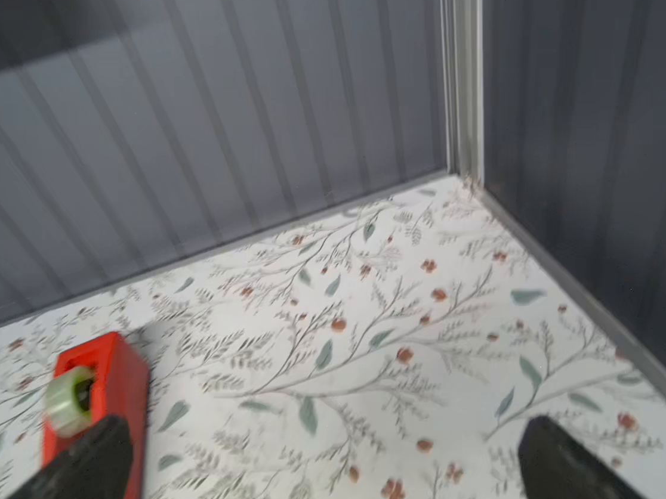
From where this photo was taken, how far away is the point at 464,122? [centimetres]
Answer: It's 51.7 centimetres away.
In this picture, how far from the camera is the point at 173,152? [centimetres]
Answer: Maybe 48.1 centimetres.
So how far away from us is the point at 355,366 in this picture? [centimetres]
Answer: Somewhere near 38.0 centimetres.
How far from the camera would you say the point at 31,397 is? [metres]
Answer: About 0.433 metres.
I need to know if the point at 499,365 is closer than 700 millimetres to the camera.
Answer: Yes
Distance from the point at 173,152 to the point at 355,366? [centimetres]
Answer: Just about 31.7 centimetres.
